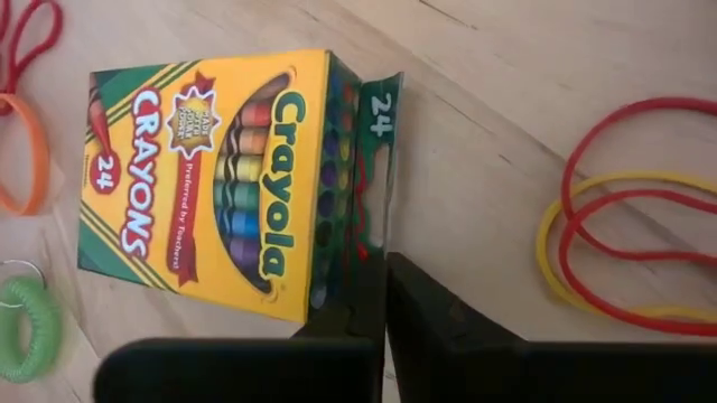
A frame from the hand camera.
How wide is the crayon box, so I know how far to open the claw (mm)? Reply in plain English. -> Approximately 71 millimeters.
the depth at the crayon box (mm)? Reply in plain English. -> I'd say 102 millimeters.
